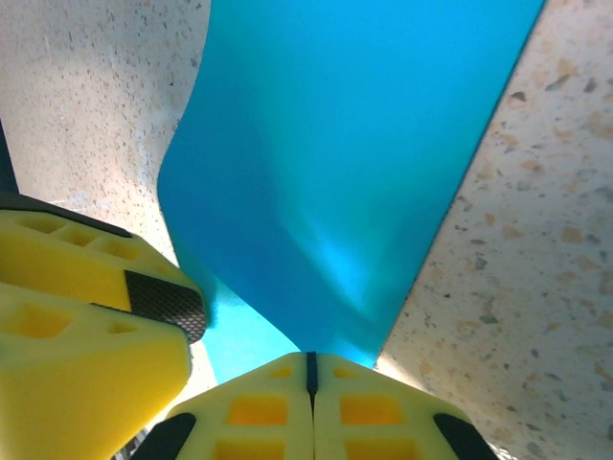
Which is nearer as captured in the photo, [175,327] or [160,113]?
[175,327]

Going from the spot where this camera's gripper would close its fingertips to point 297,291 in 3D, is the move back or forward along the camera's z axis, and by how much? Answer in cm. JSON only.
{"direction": "forward", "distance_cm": 2.5}

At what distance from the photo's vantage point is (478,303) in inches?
3.01

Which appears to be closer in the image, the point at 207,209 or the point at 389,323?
the point at 389,323

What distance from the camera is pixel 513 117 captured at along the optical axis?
0.209 feet

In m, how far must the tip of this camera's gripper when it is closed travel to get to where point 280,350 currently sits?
0.042

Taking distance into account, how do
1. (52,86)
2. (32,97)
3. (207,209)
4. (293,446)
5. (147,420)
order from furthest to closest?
(32,97) > (52,86) > (207,209) > (147,420) > (293,446)

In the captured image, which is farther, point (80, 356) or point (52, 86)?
point (52, 86)

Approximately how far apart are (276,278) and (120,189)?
0.143 metres

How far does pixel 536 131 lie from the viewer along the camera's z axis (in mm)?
62

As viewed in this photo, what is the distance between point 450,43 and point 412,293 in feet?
0.172

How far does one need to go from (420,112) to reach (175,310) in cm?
8.0

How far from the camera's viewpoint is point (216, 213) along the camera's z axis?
14.3 cm

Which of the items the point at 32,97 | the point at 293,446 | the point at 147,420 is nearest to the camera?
the point at 293,446

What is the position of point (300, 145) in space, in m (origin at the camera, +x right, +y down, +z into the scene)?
(-0.002, -0.024, 0.102)

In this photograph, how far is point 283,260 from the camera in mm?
120

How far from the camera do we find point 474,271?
2.97 inches

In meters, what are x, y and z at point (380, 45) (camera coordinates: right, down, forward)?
(0.015, -0.039, 0.078)

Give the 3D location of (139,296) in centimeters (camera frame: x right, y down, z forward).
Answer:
(-4.6, 1.7, 10.2)

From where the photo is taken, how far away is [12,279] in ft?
0.321

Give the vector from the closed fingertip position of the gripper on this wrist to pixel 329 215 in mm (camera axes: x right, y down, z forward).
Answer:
(4, -40, 7)

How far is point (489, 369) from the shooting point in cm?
7.8

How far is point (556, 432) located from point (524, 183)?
0.159ft

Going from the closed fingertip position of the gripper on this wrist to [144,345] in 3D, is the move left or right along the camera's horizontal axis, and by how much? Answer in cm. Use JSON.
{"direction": "left", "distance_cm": 3.5}

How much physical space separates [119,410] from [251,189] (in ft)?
0.238

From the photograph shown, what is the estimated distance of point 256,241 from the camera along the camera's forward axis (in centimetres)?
12.8

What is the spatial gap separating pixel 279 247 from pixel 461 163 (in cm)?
6.4
